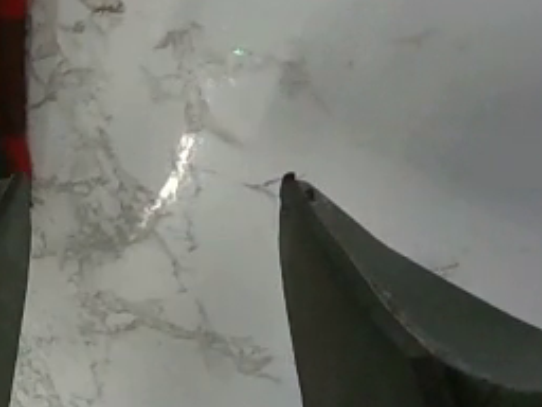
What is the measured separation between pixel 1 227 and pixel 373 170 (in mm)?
79

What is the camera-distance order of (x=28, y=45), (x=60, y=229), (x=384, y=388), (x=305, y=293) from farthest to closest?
1. (x=60, y=229)
2. (x=28, y=45)
3. (x=305, y=293)
4. (x=384, y=388)

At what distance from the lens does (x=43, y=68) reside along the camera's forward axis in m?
0.206

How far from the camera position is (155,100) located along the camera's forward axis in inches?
7.54

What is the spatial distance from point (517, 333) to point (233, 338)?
13.9 cm

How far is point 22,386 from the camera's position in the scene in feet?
0.975

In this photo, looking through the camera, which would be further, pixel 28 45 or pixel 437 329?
pixel 28 45

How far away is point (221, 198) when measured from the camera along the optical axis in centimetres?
19.7

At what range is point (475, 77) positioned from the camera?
14.9 centimetres

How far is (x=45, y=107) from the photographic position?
8.39 inches

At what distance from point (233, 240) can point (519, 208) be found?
2.74 inches

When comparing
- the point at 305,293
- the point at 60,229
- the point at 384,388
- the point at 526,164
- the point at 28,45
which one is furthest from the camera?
the point at 60,229

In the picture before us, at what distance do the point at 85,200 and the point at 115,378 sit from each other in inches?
2.57

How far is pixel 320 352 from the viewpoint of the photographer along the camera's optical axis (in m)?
0.118

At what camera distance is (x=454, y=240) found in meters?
0.170

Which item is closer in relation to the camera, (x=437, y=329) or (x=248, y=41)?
(x=437, y=329)

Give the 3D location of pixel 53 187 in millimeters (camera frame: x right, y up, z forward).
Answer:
(-61, 4, 229)

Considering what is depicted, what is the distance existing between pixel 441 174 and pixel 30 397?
19.4 cm

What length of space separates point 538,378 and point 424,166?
96 mm

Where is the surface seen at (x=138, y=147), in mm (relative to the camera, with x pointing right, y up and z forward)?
(-33, 14, 202)

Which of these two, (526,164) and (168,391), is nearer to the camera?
(526,164)

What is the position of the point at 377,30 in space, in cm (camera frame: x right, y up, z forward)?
(2.0, 3.2, 15.4)

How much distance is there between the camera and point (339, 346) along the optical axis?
4.21 inches
